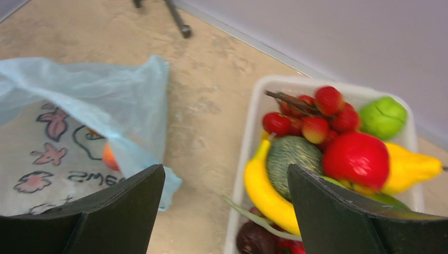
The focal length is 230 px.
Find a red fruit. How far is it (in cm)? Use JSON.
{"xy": [328, 98], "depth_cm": 32.7}
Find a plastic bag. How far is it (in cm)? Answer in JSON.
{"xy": [109, 95], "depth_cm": 29.5}
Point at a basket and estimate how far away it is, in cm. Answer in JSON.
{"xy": [294, 85], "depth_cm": 39.7}
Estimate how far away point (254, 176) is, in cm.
31.4
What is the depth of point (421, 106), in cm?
45.4
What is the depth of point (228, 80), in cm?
51.5
